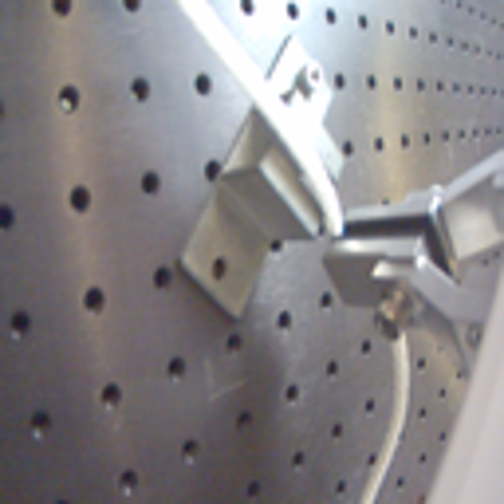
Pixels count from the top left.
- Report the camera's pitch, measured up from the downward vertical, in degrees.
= 35
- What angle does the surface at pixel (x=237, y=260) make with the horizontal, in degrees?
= 2
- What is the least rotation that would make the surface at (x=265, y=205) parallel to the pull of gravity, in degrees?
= 0
